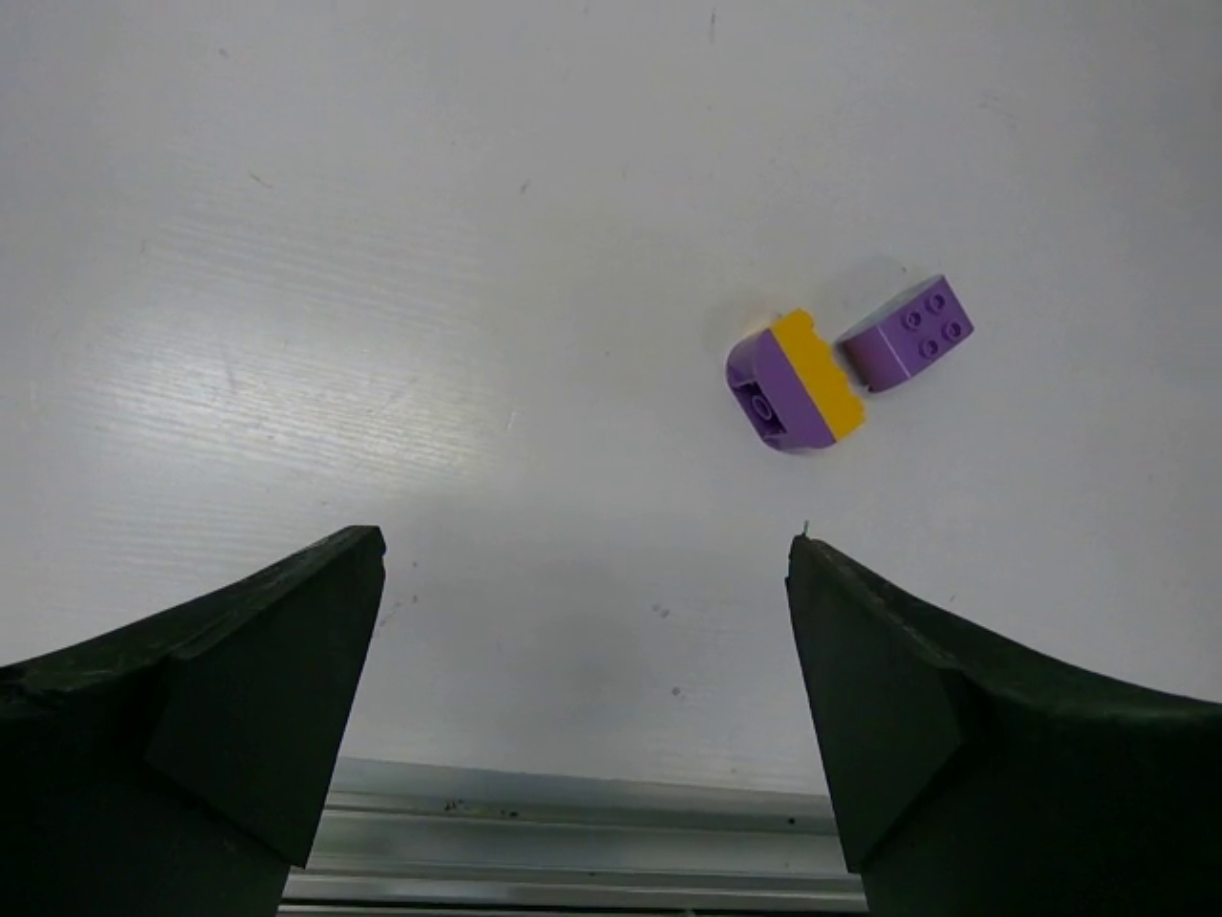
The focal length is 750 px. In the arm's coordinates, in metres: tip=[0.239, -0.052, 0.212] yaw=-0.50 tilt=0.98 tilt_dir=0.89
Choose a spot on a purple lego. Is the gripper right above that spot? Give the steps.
Purple lego: at (923, 323)
Spot straight below the gripper: (487, 530)
Offset right in the picture ~ 0.201 m
Offset up in the picture ~ 0.099 m
Picture right, in the arm's axes = (cos(yaw), sin(yaw)) = (cos(-0.50), sin(-0.50)) = (0.878, -0.479)
Picture up, in the arm's axes = (-sin(yaw), cos(yaw)) = (0.479, 0.878)
Move = offset right * picture right + offset up * picture up = 0.201 * (0.878, -0.479) + 0.099 * (0.479, 0.878) = (0.224, -0.009) m
Goal = tip + move = (0.239, -0.052) + (0.224, -0.009) = (0.463, -0.061) m
Distance to move = sqrt(0.224**2 + (-0.009)**2) = 0.224 m
Lined up (within 0.02 m)? 0.224 >= 0.02, so no
